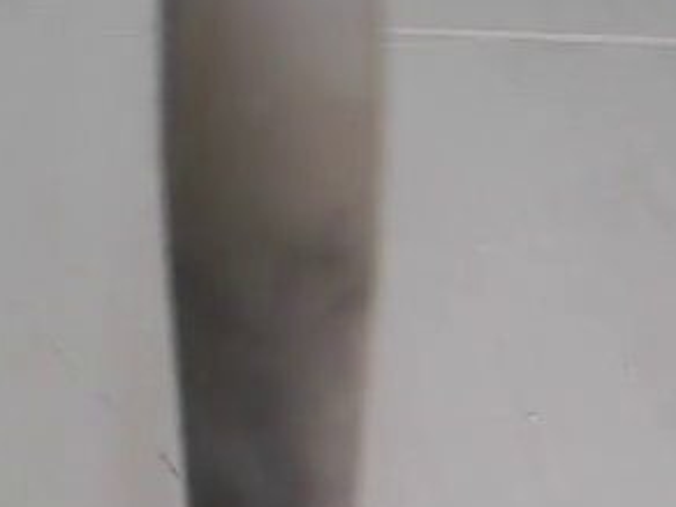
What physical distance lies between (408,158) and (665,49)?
0.726 feet

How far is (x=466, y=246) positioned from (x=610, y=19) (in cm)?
27.0

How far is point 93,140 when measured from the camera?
0.590 meters

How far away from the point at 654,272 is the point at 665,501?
143 millimetres

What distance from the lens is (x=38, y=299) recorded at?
0.492m

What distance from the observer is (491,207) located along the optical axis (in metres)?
0.587

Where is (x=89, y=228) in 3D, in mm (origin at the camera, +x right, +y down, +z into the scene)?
(-118, -12, 535)

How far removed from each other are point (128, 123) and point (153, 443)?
0.223 metres

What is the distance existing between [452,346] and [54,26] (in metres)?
0.327

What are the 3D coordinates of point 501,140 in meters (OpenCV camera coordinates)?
(0.088, -0.062, 0.636)

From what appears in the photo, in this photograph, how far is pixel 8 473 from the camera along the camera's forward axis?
41.7cm

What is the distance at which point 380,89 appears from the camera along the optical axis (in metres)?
0.662

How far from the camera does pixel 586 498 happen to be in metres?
0.448

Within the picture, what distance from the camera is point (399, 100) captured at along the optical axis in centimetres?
65.5

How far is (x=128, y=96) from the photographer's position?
0.626 meters

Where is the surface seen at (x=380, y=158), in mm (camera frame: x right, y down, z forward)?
(22, -50, 609)

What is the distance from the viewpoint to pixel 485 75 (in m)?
0.689
